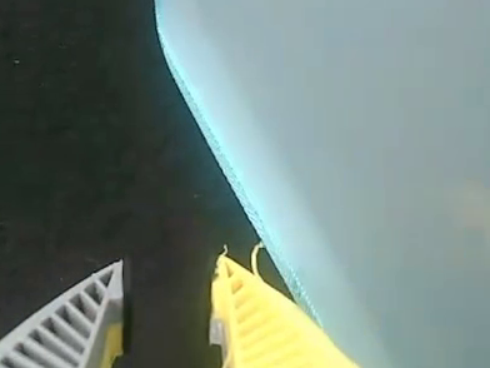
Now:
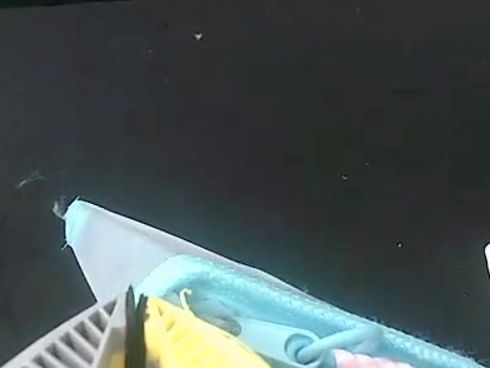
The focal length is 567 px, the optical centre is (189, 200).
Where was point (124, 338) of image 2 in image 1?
on the gripper
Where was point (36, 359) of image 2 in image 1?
on the gripper
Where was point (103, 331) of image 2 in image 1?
on the gripper
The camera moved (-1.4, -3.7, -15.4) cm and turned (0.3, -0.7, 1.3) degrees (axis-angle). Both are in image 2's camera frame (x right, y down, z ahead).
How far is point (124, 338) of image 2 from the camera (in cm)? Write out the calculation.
In image 1: it moves with the camera, so can't triangulate
Depth by eye ≈ 11.8 cm
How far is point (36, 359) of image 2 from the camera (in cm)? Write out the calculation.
In image 1: it moves with the camera, so can't triangulate
Depth by eye ≈ 10.0 cm
